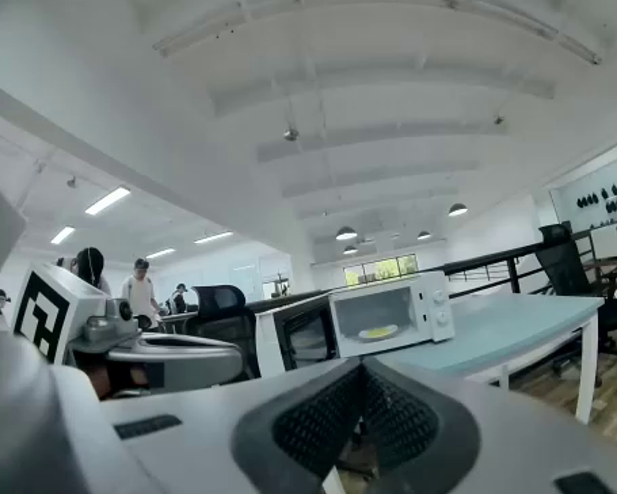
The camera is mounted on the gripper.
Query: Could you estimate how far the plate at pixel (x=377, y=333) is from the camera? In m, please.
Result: 0.706
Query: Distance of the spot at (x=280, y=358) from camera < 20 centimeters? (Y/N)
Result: N.
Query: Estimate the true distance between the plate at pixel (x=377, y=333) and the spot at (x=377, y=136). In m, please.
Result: 3.806
